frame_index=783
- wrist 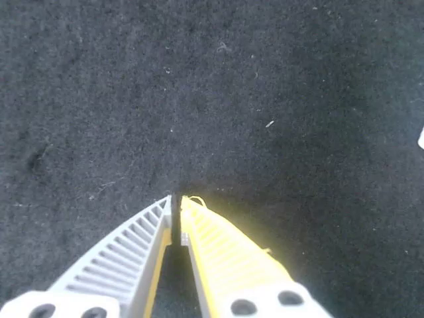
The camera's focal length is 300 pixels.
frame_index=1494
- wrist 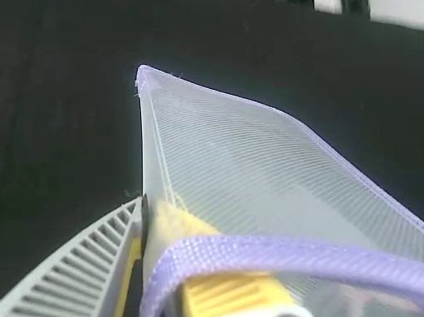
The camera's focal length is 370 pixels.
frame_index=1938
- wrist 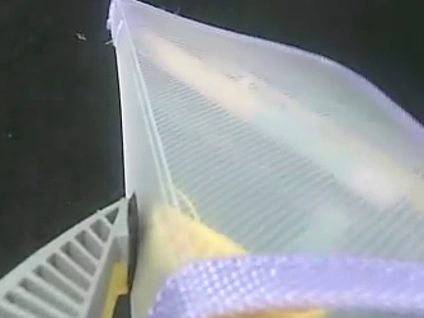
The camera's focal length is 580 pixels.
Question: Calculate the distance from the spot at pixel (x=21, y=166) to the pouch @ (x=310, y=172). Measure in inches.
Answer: Close to 5.6 inches.

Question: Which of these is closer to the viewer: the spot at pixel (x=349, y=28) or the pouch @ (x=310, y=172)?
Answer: The pouch @ (x=310, y=172) sits closer.

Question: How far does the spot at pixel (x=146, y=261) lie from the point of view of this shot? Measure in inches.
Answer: Approximately 4.7 inches.

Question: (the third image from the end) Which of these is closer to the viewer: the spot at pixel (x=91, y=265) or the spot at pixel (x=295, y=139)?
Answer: The spot at pixel (x=91, y=265) is nearer the lens.

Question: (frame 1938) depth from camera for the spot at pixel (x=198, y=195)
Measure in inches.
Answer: Maybe 7.1 inches.

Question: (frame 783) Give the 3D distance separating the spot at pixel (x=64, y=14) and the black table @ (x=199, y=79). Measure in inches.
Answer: roughly 2.9 inches

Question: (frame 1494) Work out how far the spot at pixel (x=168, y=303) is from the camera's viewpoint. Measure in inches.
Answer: I'd estimate 3.6 inches.

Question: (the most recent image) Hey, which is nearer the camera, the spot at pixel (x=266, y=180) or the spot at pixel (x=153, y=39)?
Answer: The spot at pixel (x=266, y=180) is nearer the lens.

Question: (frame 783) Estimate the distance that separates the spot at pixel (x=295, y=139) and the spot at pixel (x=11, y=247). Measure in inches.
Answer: They're about 5.6 inches apart.

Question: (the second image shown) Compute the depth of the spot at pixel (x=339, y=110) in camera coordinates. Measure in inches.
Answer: About 14.4 inches.

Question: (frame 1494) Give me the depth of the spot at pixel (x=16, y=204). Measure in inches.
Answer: It's roughly 11.2 inches from the lens.

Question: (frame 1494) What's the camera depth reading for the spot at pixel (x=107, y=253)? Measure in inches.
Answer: Its depth is about 3.9 inches.

